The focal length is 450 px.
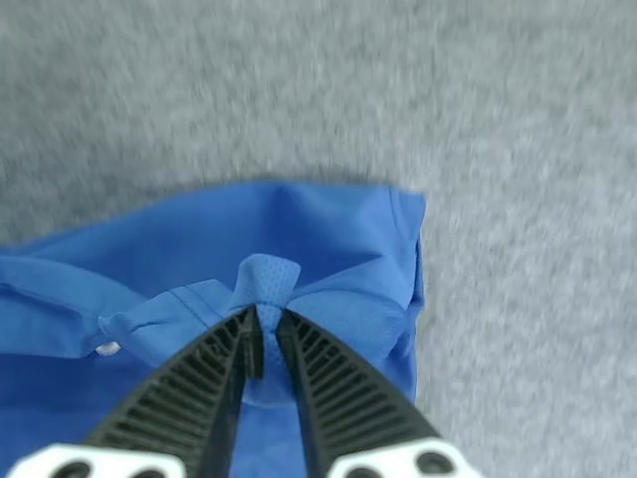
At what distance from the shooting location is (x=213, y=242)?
0.26 meters

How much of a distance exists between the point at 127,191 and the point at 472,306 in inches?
9.19

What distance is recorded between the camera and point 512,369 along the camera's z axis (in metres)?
0.28

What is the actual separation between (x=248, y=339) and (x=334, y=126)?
202mm

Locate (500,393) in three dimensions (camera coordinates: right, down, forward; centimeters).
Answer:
(10.9, 9.6, 28.1)

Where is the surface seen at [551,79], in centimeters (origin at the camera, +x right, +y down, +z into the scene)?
(14.4, -10.2, 28.8)

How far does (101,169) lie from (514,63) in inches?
10.87

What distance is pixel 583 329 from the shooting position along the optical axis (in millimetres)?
281

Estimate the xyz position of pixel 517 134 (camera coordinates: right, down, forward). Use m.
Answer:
(0.122, -0.066, 0.287)

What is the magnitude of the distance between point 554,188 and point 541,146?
1.09 inches

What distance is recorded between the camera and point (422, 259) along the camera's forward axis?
28.5 cm

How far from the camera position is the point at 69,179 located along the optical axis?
296 mm

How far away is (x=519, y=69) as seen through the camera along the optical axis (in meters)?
0.29

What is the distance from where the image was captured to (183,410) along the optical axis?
0.09 meters

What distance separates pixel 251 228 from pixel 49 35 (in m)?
0.20

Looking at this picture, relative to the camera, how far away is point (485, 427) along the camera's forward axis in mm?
280

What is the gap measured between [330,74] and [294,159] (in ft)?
0.20

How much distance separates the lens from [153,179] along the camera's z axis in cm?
29.4
